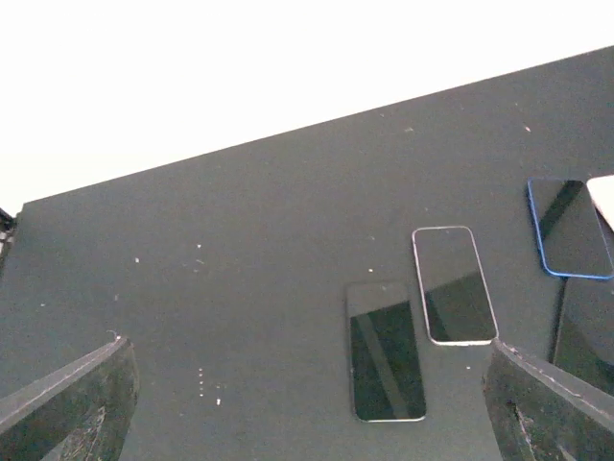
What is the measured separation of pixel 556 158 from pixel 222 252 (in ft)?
1.581

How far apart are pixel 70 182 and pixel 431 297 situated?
22.50 inches

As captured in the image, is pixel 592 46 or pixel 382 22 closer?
pixel 382 22

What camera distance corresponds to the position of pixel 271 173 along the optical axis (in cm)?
57.4

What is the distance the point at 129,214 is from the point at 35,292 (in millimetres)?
157

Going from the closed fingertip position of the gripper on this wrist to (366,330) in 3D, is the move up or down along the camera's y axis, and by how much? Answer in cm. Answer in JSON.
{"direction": "down", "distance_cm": 7.4}

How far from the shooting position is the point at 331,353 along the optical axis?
0.402 metres

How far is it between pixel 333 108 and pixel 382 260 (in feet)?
0.960

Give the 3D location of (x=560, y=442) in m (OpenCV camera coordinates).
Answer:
(0.045, 0.037, 0.066)

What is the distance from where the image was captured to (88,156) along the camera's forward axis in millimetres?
573

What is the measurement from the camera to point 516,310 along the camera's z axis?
40.6cm

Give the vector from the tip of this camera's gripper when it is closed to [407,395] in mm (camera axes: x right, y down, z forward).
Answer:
(97, 126, 273)

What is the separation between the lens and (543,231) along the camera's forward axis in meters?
0.454

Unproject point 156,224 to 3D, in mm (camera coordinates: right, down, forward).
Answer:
(-217, -13, 540)

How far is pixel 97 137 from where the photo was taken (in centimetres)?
55.3

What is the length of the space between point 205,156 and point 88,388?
1.897ft

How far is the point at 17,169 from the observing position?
56.0 centimetres

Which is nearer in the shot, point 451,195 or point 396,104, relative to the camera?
point 451,195

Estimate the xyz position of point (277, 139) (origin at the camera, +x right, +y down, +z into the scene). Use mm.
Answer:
(-50, -153, 619)

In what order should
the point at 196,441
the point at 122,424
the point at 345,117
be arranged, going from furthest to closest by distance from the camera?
the point at 345,117 > the point at 196,441 > the point at 122,424

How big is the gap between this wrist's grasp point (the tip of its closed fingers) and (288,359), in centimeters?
32.6

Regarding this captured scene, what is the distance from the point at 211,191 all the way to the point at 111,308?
211 mm

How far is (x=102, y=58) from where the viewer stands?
0.472 m

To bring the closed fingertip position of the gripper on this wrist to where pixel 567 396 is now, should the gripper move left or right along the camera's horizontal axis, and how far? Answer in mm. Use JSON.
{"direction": "right", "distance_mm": 45}

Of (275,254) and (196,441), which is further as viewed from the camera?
(275,254)

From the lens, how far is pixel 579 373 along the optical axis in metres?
0.361

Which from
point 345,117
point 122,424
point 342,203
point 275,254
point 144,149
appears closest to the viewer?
point 122,424
